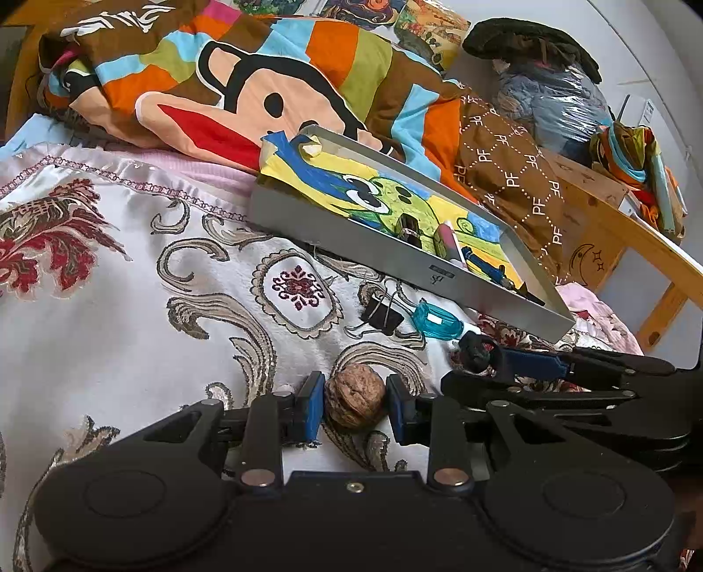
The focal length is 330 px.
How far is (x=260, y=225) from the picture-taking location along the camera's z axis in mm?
259

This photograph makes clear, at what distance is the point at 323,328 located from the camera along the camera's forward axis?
19.4cm

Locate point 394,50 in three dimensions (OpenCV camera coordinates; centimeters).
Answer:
(8.1, -52.7, 53.2)

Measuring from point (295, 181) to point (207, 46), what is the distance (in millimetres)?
341

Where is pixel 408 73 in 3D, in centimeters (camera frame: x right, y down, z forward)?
(10.9, -47.2, 54.6)

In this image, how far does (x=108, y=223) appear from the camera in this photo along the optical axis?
6.84 inches

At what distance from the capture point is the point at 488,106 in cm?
62.6

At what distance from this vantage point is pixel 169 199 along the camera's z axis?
0.231 meters

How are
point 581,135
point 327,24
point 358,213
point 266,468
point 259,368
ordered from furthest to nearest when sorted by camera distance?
point 581,135 > point 327,24 > point 358,213 > point 259,368 > point 266,468

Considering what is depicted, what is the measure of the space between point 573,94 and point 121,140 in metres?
1.189

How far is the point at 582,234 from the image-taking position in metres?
0.637

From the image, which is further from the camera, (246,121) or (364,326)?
(246,121)

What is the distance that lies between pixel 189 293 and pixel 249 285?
4.2cm

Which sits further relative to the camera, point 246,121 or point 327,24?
point 327,24

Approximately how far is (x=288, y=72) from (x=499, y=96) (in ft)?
2.775

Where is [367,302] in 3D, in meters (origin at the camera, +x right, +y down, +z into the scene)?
(0.009, -0.001, 0.238)

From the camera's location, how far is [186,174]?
0.272m

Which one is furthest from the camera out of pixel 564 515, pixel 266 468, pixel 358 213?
pixel 358 213

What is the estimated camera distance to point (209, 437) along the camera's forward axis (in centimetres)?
7.4

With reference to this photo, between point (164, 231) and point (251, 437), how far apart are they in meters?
0.188

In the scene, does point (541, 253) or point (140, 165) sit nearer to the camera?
point (140, 165)

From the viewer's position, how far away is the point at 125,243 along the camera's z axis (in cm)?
16.8

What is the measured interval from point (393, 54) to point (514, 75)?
61.0cm
